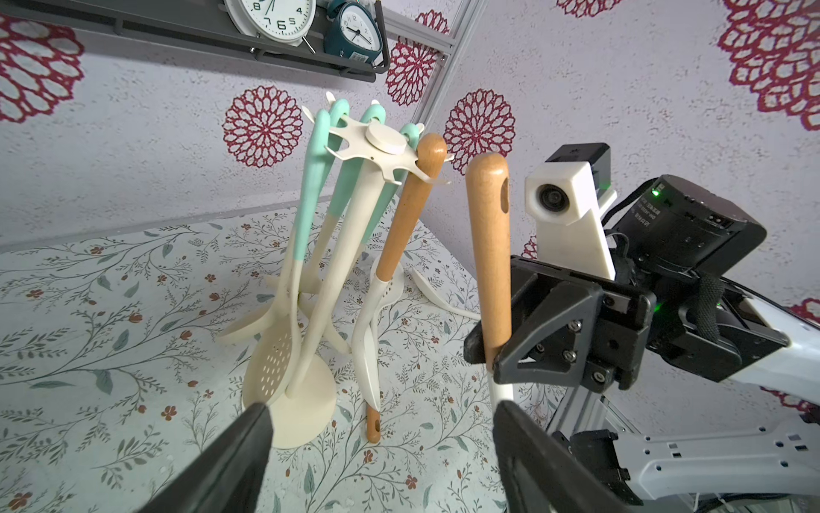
- Report the depth value at the wooden handle at pixel 488,249.
- Maybe 14.3 cm.
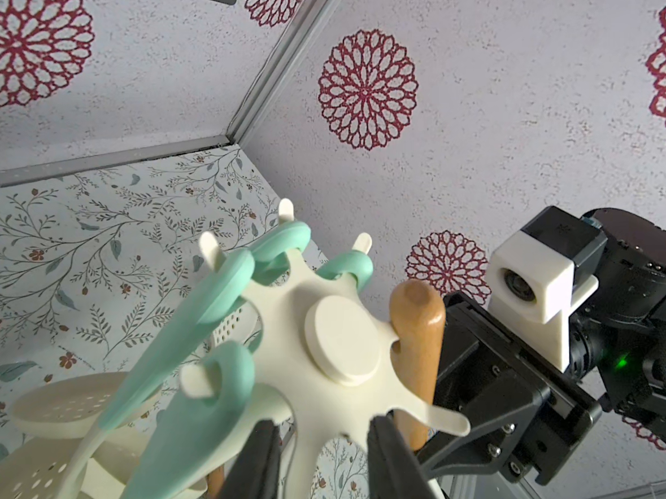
- Report the depth value at the star crown at pixel 340,339.
- Maybe 11.2 cm.
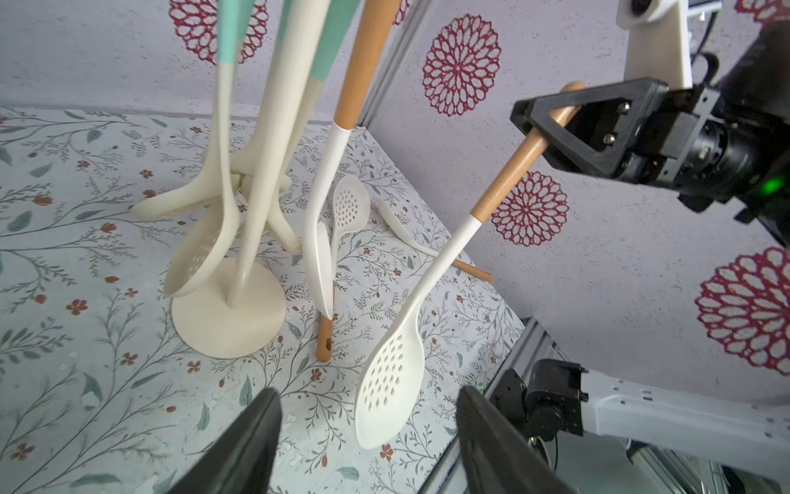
- Report the depth value at the kitchen utensil rack at pixel 265,149.
- Maybe 20.6 cm.
